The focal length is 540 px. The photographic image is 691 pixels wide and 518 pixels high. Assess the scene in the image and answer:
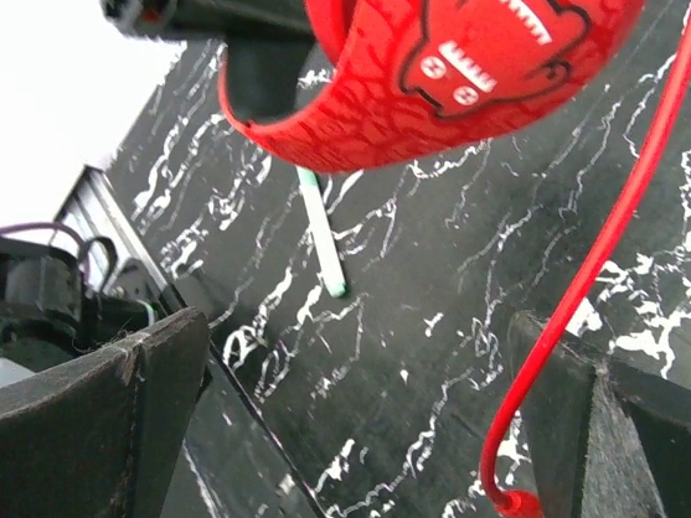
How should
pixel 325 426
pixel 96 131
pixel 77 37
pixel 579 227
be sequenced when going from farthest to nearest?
pixel 96 131
pixel 77 37
pixel 325 426
pixel 579 227

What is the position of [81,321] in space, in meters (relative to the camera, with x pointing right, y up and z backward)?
(-0.203, -0.048, -0.427)

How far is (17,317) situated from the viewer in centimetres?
37.7

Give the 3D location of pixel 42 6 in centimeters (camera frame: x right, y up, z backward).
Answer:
(-31.6, 26.5, -58.0)

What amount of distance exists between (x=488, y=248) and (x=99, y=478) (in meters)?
0.250

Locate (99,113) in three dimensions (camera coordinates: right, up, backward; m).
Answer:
(-0.294, 0.175, -0.665)

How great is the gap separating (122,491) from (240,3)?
199mm

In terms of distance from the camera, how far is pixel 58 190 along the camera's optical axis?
2.270 feet

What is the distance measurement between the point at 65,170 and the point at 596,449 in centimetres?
72.1

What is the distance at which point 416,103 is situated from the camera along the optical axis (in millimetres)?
129

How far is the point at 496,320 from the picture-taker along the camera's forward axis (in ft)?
0.954

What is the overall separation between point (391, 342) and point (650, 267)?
152 millimetres

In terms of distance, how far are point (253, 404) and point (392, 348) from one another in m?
0.124

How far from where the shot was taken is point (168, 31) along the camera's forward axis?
236 mm

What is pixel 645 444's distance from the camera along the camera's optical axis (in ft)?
0.235

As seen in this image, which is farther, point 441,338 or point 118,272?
point 118,272

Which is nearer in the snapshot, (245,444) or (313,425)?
(313,425)

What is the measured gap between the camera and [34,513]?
78 mm

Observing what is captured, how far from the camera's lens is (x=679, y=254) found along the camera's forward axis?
24.1cm

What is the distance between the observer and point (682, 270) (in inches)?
9.37

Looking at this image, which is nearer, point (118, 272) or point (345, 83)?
point (345, 83)

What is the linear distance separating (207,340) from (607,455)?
4.32 inches

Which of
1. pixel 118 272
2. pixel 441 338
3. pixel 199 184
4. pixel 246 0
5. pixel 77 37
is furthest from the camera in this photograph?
pixel 77 37
